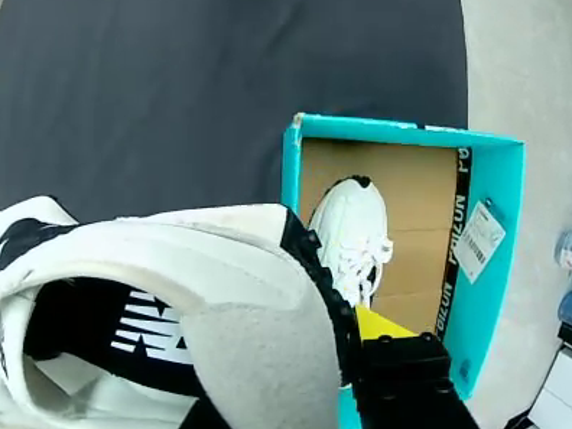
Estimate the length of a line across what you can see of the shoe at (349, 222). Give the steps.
True size ≈ 15.0 cm
Endpoints: (337, 183), (372, 295)
Size in the image = √((372 - 337)² + (295 - 183)²) = 117 px
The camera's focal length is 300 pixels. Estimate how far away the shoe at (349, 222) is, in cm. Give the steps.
Depth = focal length · true size / size in the image = 300 · 15.0 / 117 = 38.5 cm
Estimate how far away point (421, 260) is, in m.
0.480
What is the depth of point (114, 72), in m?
0.343
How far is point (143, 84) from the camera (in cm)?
35.7
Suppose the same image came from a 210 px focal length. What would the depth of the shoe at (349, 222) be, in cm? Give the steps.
Depth = focal length · true size / size in the image = 210 · 15.0 / 117 = 26.9 cm
